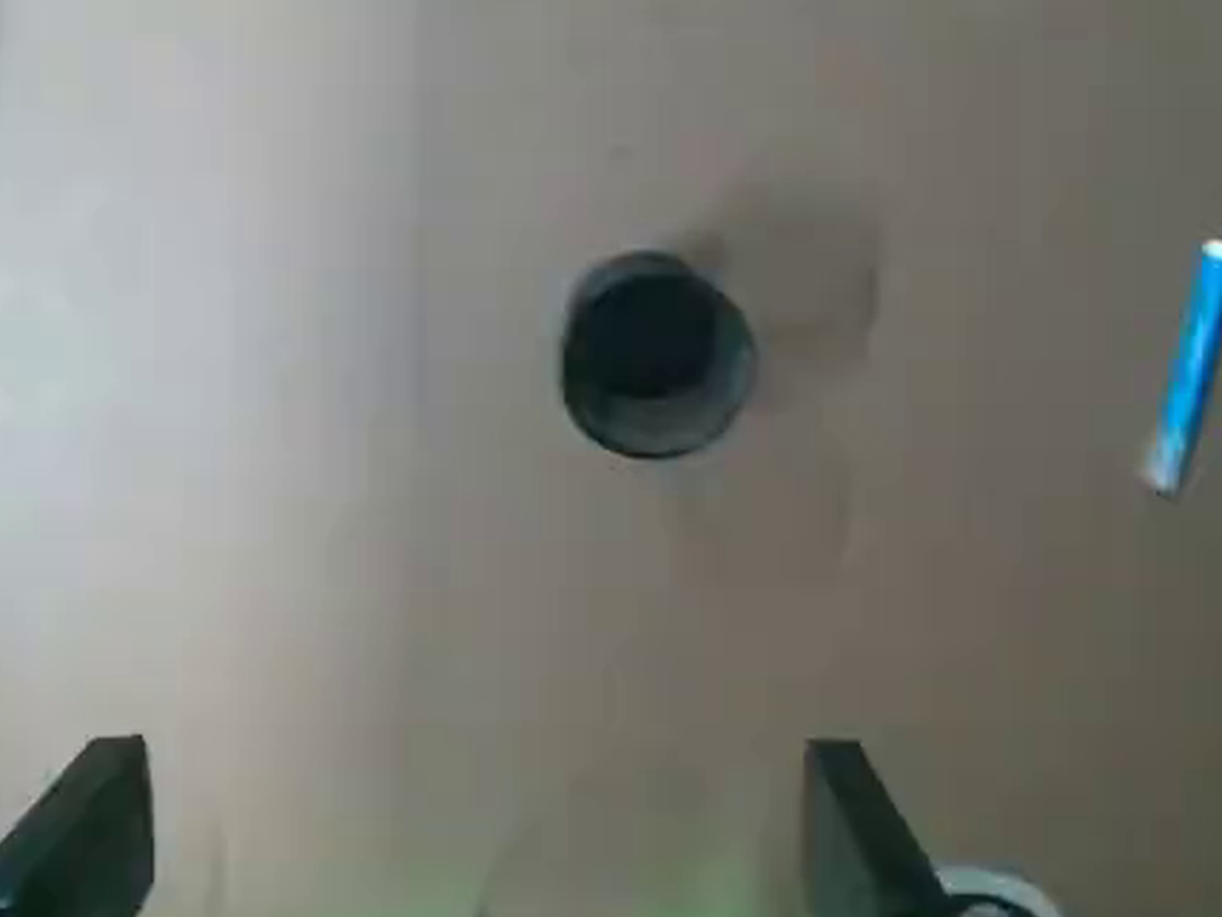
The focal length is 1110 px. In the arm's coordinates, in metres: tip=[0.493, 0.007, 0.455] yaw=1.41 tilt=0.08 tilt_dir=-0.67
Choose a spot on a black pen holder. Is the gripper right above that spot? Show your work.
Black pen holder: pixel (653, 351)
Spot straight below the gripper: (565, 311)
Error right in the picture ≈ 0.047 m
Error up in the picture ≈ -0.022 m
Picture right, in the arm's axes = (cos(yaw), sin(yaw)) = (cos(1.41), sin(1.41)) = (0.160, 0.987)
Picture up, in the arm's axes = (-sin(yaw), cos(yaw)) = (-0.987, 0.160)
Move = error right × picture right + error up × picture up = 0.047 × (0.160, 0.987) + (-0.022) × (-0.987, 0.160) = (0.029, 0.043) m
Target = tip + move = (0.493, 0.007) + (0.029, 0.043) = (0.522, 0.050) m
Length of the move = √(0.029² + 0.043²) = 0.052 m
Lined up (within 0.02 m)? 0.052 ≥ 0.02, so no
